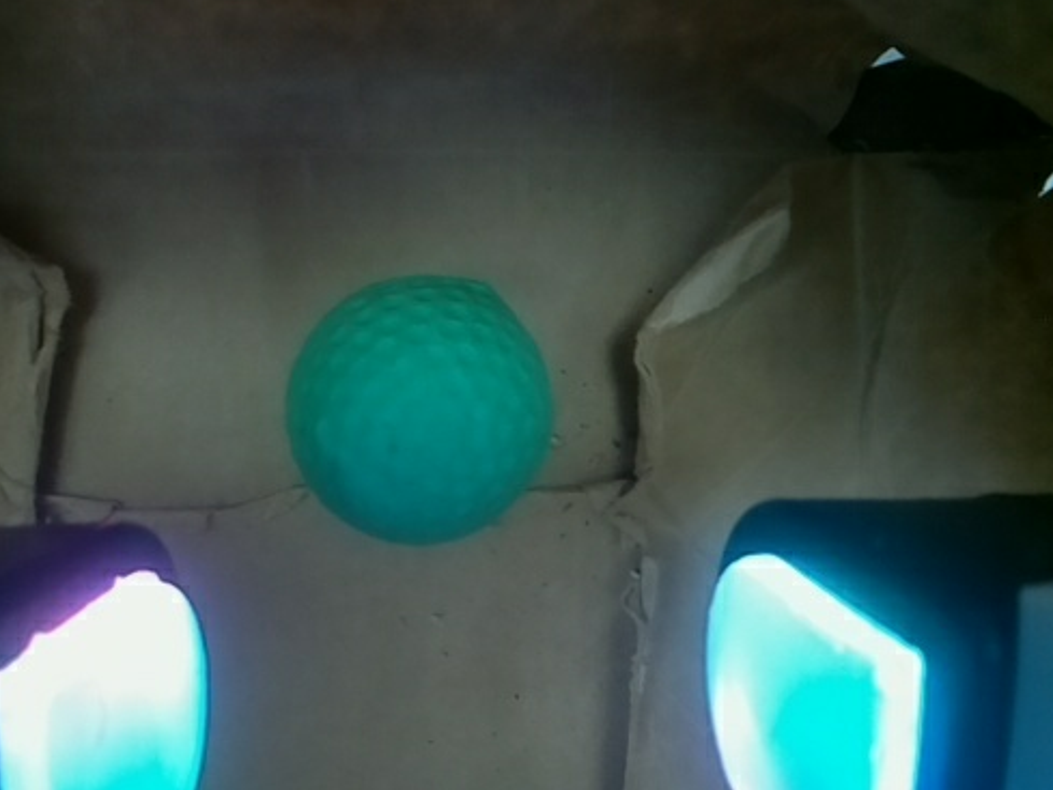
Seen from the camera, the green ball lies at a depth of 9.5 cm.
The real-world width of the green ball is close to 3.8 cm.
